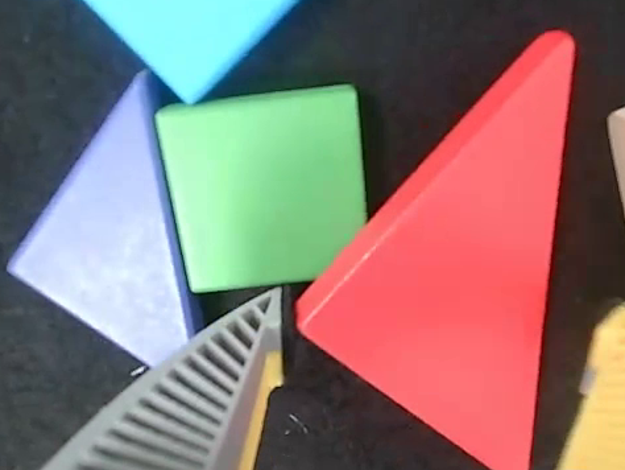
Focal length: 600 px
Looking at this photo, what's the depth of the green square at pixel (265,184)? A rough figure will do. I'd estimate 0.10m.
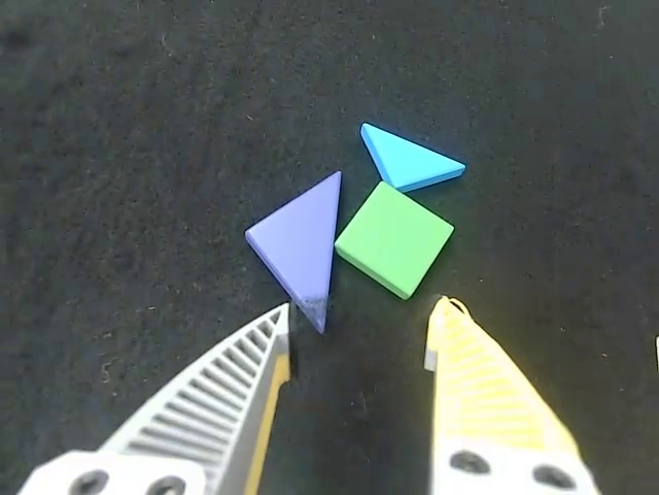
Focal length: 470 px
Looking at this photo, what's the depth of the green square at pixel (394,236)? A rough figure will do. I'd estimate 0.18m.
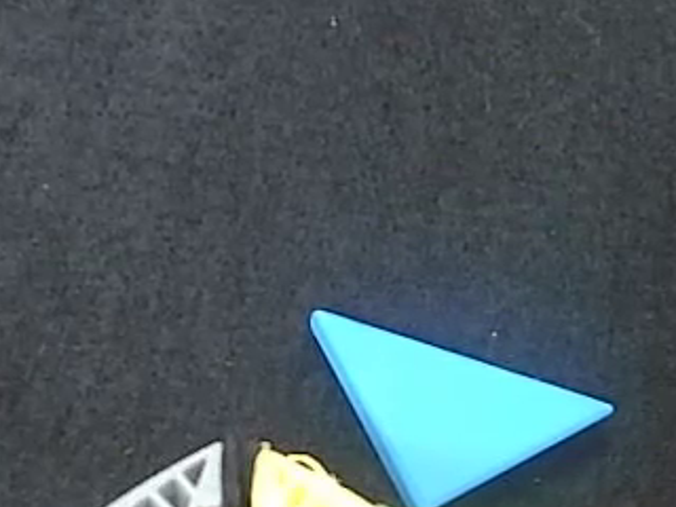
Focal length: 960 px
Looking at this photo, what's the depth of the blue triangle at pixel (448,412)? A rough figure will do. I'd estimate 0.14m.
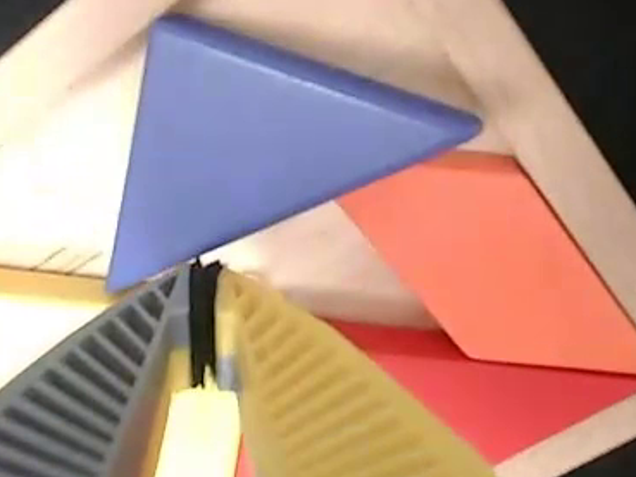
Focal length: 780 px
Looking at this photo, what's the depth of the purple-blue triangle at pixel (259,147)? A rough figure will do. I'd estimate 0.11m.
